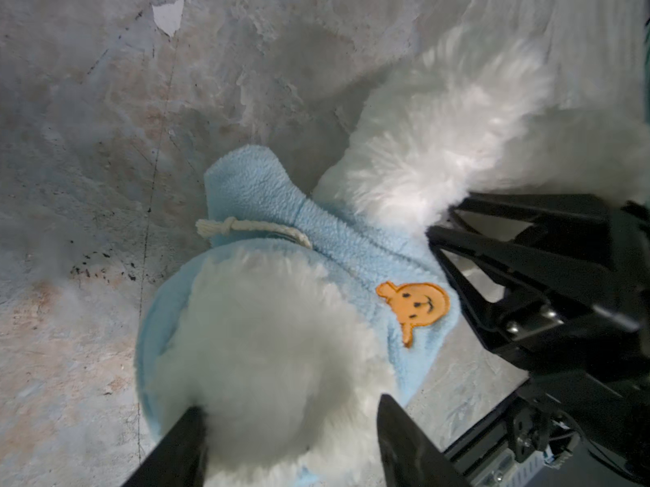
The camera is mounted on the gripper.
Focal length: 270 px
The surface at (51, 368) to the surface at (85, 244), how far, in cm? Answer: 6.7 cm
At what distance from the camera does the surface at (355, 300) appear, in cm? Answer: Close to 11.5 cm.
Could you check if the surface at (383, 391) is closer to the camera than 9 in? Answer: yes
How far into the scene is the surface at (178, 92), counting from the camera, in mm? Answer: The depth is 153 mm.
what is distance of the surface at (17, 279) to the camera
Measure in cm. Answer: About 12.4 cm.
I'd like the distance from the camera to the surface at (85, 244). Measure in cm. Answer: 13.7 cm, roughly.
